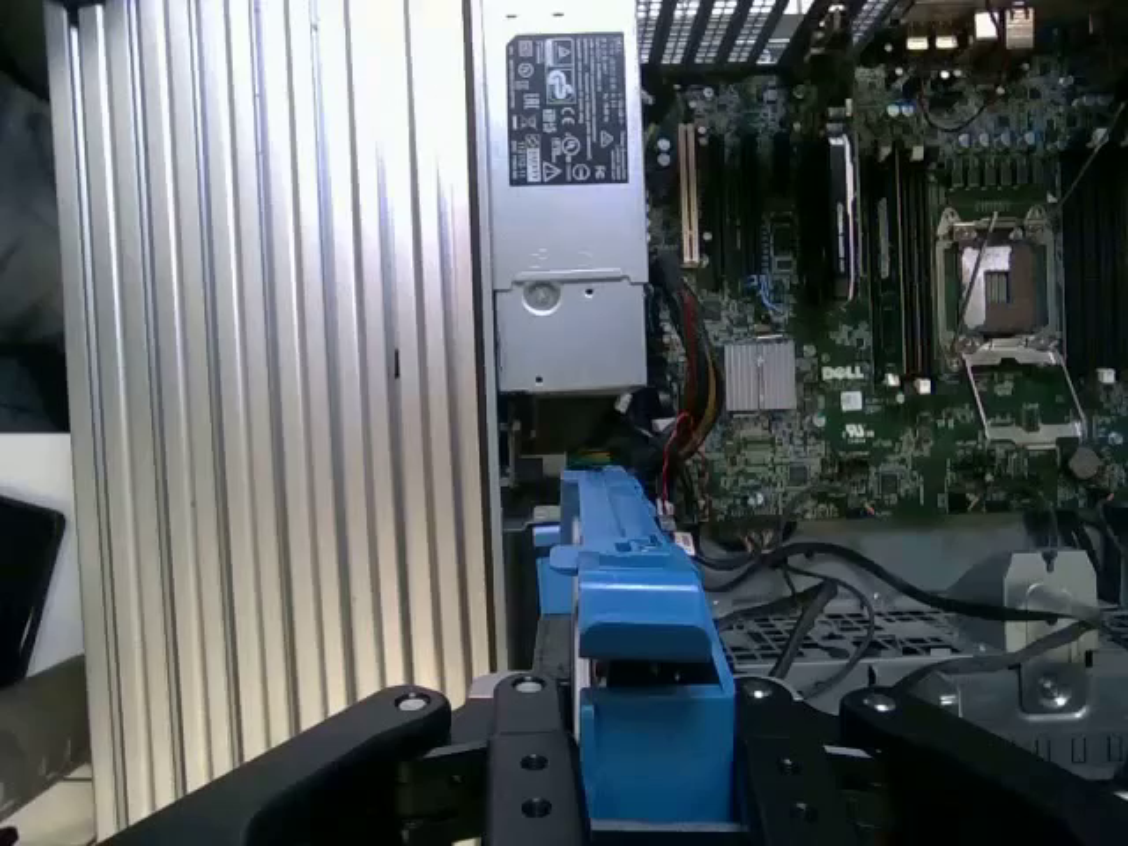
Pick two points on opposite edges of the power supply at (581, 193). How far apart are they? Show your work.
Actual size ≈ 6.5 cm
Edges: (489, 198), (644, 191)
Size in the image = √((644 - 489)² + (198 - 191)²) = 155 px
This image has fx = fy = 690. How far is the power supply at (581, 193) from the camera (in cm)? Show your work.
Distance = focal length × actual size / size in the image = 690 × 6.5 / 155 = 28.9 cm
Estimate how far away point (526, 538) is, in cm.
30.1
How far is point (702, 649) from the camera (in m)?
0.096
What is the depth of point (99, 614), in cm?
46.4
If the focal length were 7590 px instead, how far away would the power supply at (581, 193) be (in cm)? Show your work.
Distance = focal length × actual size / size in the image = 7590 × 6.5 / 155 = 318.3 cm
